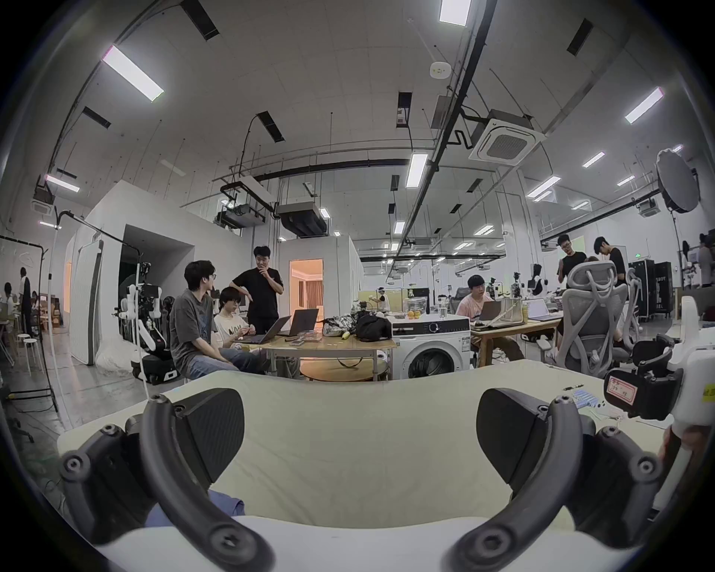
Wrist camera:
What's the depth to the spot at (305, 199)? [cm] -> 745.9 cm.
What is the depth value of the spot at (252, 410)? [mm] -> 660 mm.
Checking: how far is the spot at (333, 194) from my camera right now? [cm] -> 724.4 cm.
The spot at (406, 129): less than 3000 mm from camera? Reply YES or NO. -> NO.
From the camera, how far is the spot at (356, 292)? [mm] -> 7457 mm.
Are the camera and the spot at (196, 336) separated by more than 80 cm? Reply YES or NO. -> YES.
